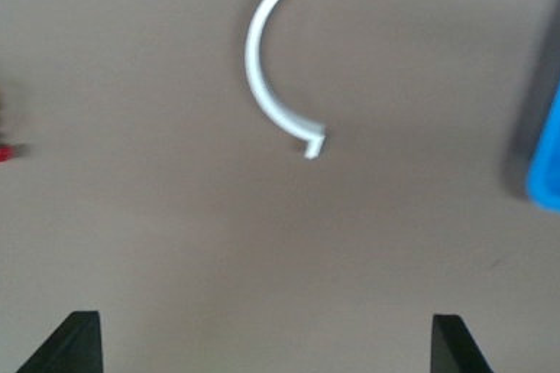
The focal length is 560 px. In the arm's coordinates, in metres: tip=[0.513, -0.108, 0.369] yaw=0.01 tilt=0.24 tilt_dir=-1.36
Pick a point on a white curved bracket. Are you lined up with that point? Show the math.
White curved bracket: pixel (301, 126)
Where the gripper would land: (268, 72)
Offset right in the picture ≈ 0.029 m
Offset up in the picture ≈ -0.047 m
Picture right, in the arm's axes = (cos(yaw), sin(yaw)) = (cos(0.01), sin(0.01)) = (1.000, 0.010)
Picture up, in the arm's axes = (-sin(yaw), cos(yaw)) = (-0.010, 1.000)
Move = offset right * picture right + offset up * picture up = 0.029 * (1.000, 0.010) + (-0.047) * (-0.010, 1.000) = (0.029, -0.047) m
Goal = tip + move = (0.513, -0.108) + (0.029, -0.047) = (0.542, -0.155) m
Distance to move = sqrt(0.029^2 + (-0.047)^2) = 0.055 m
Lined up (within 0.02 m)? 0.055 >= 0.02, so no
